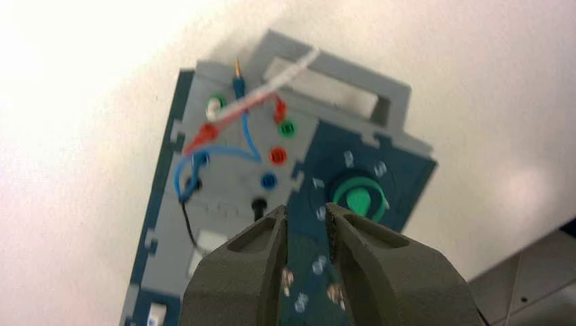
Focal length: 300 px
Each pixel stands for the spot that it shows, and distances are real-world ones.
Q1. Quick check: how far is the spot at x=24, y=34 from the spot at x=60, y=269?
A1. It's about 26.8 cm.

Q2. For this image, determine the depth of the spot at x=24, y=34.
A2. Roughly 27.6 cm.

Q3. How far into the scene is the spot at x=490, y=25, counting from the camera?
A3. About 29.8 cm.

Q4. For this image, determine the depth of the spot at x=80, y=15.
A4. Depth: 27.3 cm.

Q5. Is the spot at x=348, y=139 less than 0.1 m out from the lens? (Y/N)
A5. N

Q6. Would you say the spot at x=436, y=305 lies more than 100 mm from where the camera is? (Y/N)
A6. N

